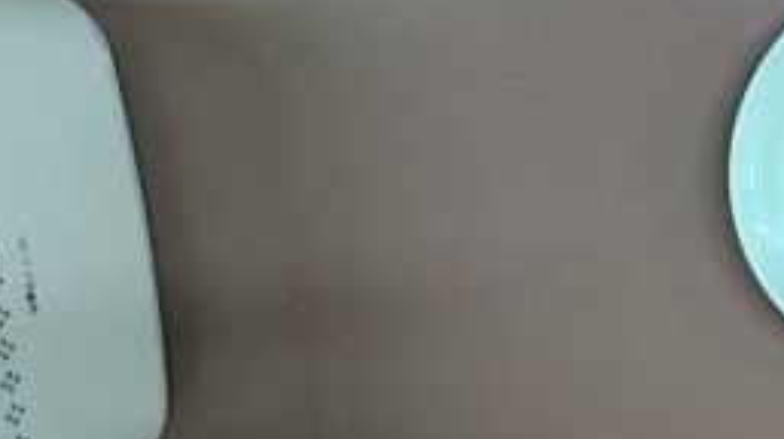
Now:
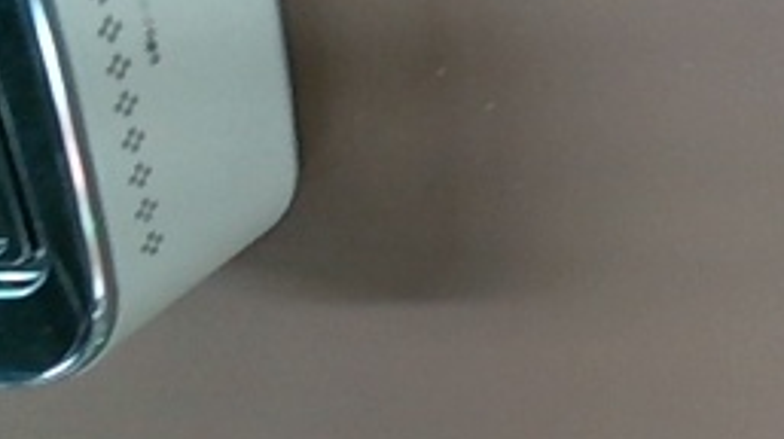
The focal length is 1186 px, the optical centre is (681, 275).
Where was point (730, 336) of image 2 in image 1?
out of view
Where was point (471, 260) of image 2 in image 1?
out of view
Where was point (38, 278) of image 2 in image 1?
out of view
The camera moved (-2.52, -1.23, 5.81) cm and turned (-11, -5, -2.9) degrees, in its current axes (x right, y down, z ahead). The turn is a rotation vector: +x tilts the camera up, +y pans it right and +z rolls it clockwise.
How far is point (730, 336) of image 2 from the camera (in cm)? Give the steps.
Same point in image 1: out of view, so can't triangulate
Depth by eye: about 58.4 cm
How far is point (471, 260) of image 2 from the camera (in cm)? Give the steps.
Same point in image 1: out of view, so can't triangulate
Depth by eye: about 58.5 cm
